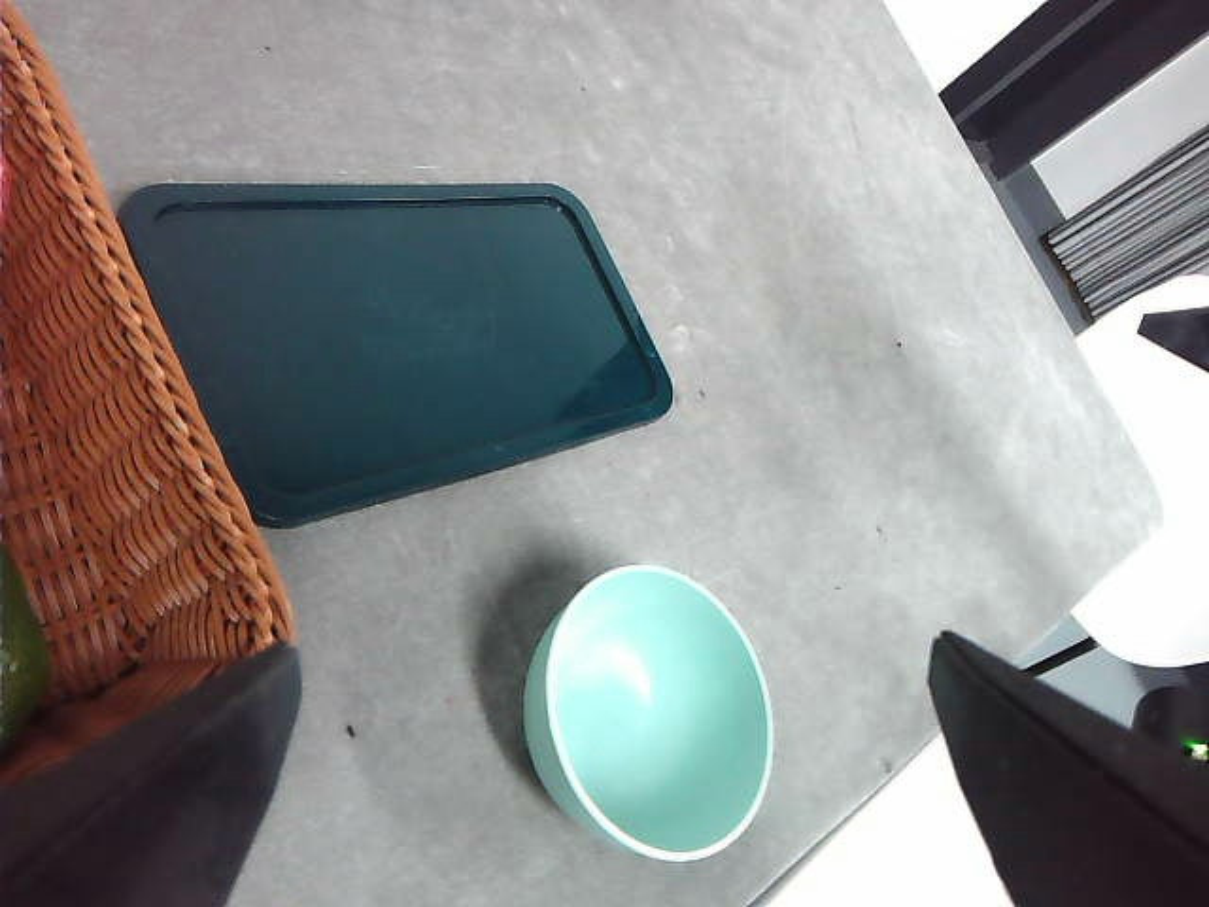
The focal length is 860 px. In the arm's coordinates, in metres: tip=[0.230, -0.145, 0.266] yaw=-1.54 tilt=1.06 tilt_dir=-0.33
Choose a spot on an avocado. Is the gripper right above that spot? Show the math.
Avocado: pixel (14, 652)
Spot straight below the gripper: (242, 883)
Error right in the picture ≈ -0.087 m
Error up in the picture ≈ 0.051 m
Picture right, in the arm's axes = (cos(yaw), sin(yaw)) = (cos(-1.54), sin(-1.54)) = (0.031, -1.000)
Picture up, in the arm's axes = (-sin(yaw), cos(yaw)) = (1.000, 0.031)
Move = error right * picture right + error up * picture up = -0.087 * (0.031, -1.000) + 0.051 * (1.000, 0.031) = (0.048, 0.089) m
Goal = tip + move = (0.230, -0.145) + (0.048, 0.089) = (0.278, -0.056) m
Distance to move = sqrt(0.048^2 + 0.089^2) = 0.101 m
Lined up (within 0.02 m)? 0.101 >= 0.02, so no
